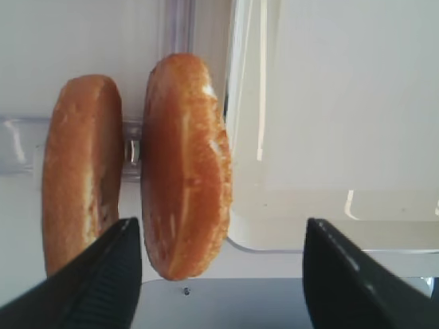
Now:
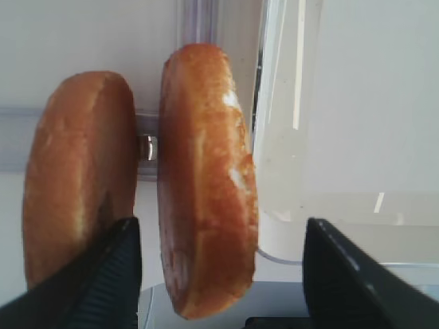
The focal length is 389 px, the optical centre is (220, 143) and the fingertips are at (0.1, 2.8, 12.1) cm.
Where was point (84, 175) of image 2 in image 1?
[92, 146]
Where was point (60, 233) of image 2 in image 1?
[73, 191]
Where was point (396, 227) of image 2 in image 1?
[356, 222]
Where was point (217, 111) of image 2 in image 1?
[198, 98]
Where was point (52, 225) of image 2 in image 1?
[67, 183]
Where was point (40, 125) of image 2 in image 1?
[56, 109]
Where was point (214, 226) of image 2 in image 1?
[197, 184]
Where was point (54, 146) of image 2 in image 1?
[69, 123]
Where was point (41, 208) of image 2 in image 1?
[58, 171]
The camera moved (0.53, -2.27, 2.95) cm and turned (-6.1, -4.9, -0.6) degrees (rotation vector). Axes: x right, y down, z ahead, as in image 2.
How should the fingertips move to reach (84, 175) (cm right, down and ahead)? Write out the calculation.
In image 1: (92, 146)
Lens distortion: small
With the camera's turn undone = (92, 146) rotated by (6.1, 4.9, 0.6) degrees = (128, 104)
Disparity in y = 104 - 175 = -71 px
Pixels from centre = 104 - 143 = -39 px
Depth = (focal length * move down - pixels from centre * move ahead) / disparity = (389 * (-2.27) - (-39) * 2.95) / (-71) = (-883.03 - (-115.05)) / (-71) = -767.98 / (-71) = 10.8 cm
Right of the camera = (x - centre x) * depth / focal length = (84 - 220) * 10.8 / 389 = -3.8 cm
Down from the camera = (y - centre y) * depth / focal length = (175 - 143) * 10.8 / 389 = 0.9 cm
Offset = (right, down, depth) - fingertips = (-3.8, 0.9, 10.8) - (0.1, 2.8, 12.1) = (-3.9, -1.9, -1.3) cm
Between the fingers? no
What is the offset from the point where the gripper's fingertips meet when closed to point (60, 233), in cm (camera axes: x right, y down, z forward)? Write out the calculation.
In image 1: (73, 191)
Lens distortion: small
With the camera's turn undone = (73, 191) rotated by (6.1, 4.9, 0.6) degrees = (111, 147)
Disparity in y = 147 - 233 = -86 px
Pixels from centre = 147 - 143 = 4 px
Depth = (focal length * move down - pixels from centre * move ahead) / disparity = (389 * (-2.27) - 4 * 2.95) / (-86) = (-883.03 - 11.8) / (-86) = -894.83 / (-86) = 10.4 cm
Right of the camera = (x - centre x) * depth / focal length = (60 - 220) * 10.4 / 389 = -4.3 cm
Down from the camera = (y - centre y) * depth / focal length = (233 - 143) * 10.4 / 389 = 2.4 cm
Offset = (right, down, depth) - fingertips = (-4.3, 2.4, 10.4) - (0.1, 2.8, 12.1) = (-4.4, -0.4, -1.7) cm
Between the fingers? maybe
